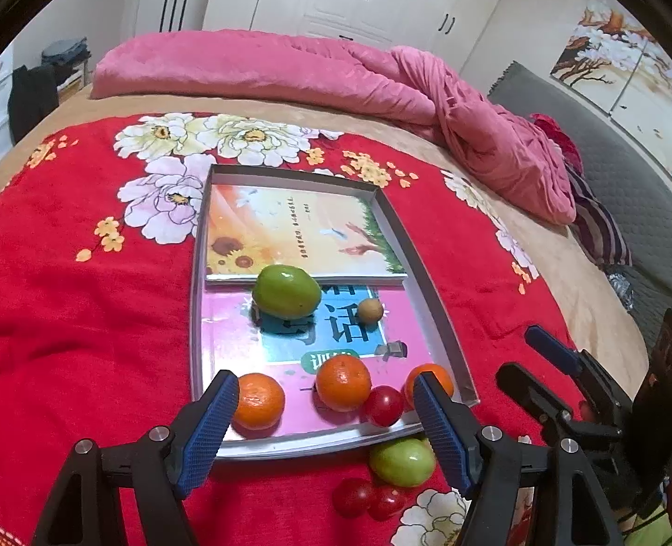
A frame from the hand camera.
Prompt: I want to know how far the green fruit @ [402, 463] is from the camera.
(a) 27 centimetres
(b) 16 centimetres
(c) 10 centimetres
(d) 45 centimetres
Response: (b) 16 centimetres

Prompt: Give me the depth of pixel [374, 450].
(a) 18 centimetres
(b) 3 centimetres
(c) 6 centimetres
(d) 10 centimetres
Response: (a) 18 centimetres

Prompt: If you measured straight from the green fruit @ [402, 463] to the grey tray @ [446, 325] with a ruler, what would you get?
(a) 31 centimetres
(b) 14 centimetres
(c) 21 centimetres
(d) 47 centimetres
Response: (b) 14 centimetres

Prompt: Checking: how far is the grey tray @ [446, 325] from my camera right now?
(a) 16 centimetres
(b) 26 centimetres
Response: (b) 26 centimetres

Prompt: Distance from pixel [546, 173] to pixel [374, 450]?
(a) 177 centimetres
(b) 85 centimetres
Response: (b) 85 centimetres

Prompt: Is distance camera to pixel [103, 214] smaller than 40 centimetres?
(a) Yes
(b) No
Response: (a) Yes

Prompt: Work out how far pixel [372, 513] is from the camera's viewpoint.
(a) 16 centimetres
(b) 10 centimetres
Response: (a) 16 centimetres

